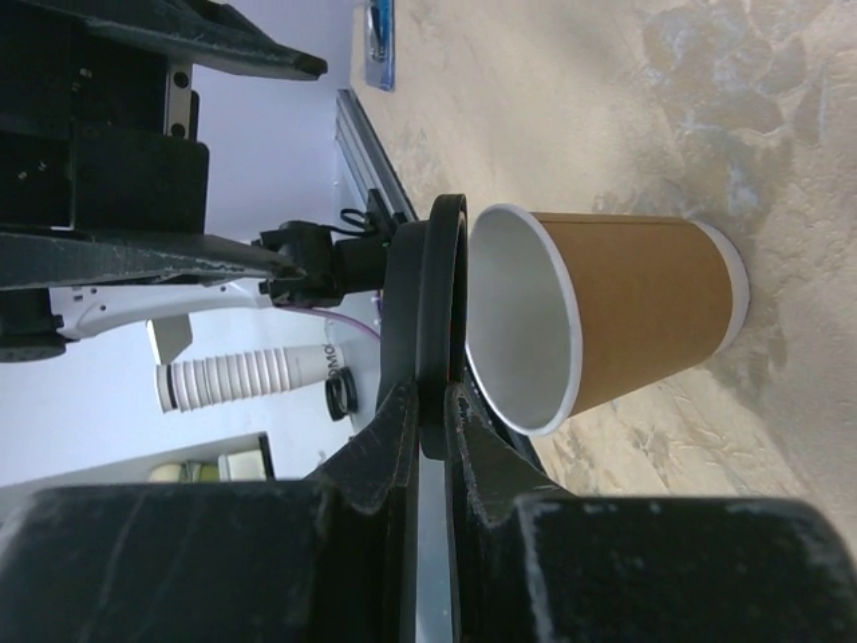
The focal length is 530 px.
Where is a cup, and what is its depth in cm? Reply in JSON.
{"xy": [591, 307], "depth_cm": 16.3}
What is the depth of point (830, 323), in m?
0.18
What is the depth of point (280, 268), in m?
0.18
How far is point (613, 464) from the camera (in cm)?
30.5
